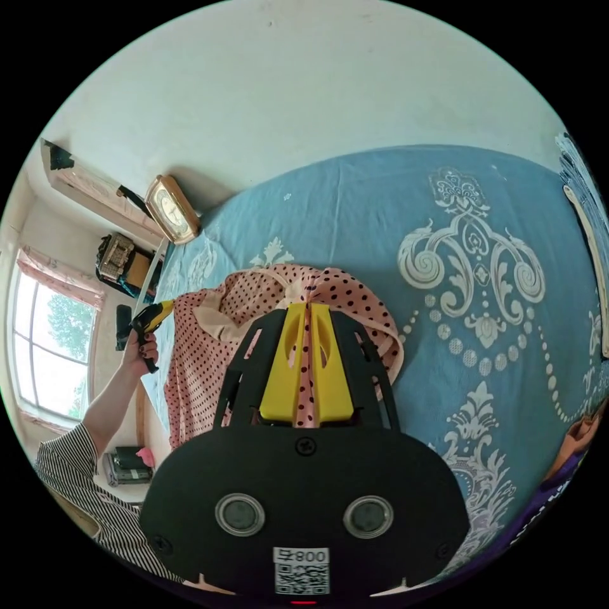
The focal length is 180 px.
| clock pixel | 170,209 |
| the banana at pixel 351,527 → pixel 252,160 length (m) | Not visible. |
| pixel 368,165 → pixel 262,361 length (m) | 0.404 |
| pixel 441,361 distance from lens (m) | 0.159 |
